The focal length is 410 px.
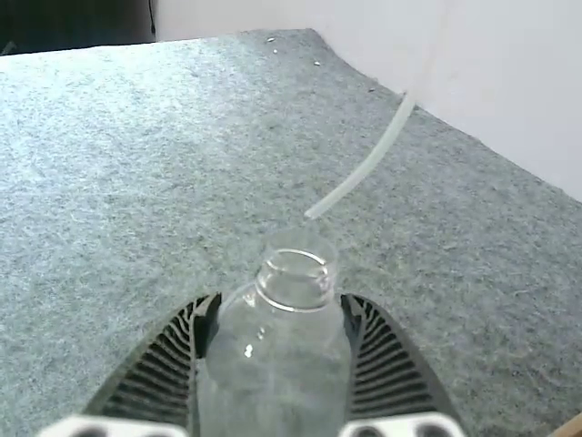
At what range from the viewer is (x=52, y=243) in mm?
262

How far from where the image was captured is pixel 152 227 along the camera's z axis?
282 millimetres

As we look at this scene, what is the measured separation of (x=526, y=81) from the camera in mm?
395

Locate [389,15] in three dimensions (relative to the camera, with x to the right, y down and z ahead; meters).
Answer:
(0.109, -0.246, 0.496)

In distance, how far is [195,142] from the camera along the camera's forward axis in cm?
35.2

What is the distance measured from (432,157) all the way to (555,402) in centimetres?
22.5

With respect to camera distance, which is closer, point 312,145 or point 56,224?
point 56,224

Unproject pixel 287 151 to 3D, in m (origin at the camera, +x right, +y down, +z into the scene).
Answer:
(-0.010, -0.060, 0.360)

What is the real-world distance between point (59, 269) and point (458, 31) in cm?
42.8

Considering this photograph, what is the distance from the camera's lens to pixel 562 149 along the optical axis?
0.39 meters

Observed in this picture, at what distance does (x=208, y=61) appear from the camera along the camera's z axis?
0.46 m

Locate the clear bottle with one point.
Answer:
[273,364]

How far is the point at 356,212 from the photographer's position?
0.32 metres

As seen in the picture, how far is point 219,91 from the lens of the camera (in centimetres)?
41.5

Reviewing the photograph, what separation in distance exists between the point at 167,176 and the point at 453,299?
0.23 m

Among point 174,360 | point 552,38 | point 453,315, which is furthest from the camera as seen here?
point 552,38

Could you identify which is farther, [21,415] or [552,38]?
[552,38]

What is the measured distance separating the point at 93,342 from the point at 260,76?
0.33m
